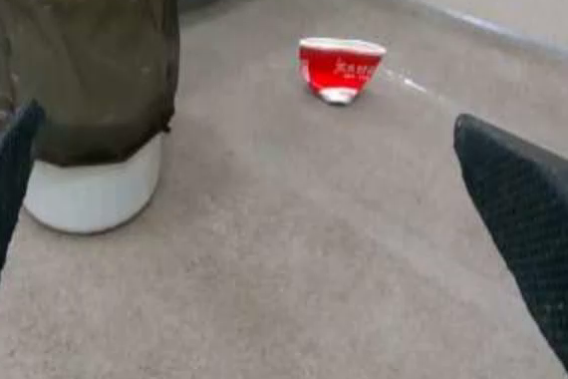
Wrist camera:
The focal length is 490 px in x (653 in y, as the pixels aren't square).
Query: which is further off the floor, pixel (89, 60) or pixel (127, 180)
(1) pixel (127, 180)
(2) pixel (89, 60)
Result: (2)
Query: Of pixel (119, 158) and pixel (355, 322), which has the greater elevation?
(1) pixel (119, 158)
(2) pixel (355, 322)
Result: (1)
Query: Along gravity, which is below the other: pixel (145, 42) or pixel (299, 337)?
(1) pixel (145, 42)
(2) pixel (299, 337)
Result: (2)
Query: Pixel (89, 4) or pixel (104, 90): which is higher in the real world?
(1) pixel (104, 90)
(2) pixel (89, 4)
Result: (2)
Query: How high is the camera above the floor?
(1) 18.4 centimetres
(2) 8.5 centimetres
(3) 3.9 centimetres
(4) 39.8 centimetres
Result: (4)
